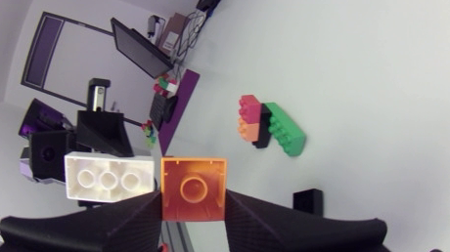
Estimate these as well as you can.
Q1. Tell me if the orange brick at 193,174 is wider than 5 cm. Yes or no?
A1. no

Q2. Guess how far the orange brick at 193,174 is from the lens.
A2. about 10.0 cm

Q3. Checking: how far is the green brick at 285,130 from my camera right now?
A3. about 27.1 cm

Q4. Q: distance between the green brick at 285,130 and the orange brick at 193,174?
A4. about 20.7 cm

